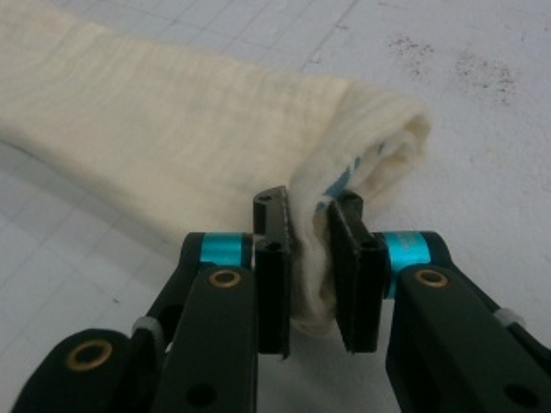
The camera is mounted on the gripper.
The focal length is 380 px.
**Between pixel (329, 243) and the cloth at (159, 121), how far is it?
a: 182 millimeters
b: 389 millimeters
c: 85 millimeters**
c: 85 millimeters

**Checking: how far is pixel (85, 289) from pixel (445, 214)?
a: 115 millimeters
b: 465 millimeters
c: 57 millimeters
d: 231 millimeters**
a: 115 millimeters

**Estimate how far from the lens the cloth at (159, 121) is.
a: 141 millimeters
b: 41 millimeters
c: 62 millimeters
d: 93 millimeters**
a: 141 millimeters

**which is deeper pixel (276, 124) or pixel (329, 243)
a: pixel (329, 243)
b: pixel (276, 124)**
b: pixel (276, 124)

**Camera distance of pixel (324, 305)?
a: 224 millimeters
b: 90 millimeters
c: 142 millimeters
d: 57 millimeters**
b: 90 millimeters

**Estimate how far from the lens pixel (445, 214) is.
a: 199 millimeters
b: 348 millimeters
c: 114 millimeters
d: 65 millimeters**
c: 114 millimeters

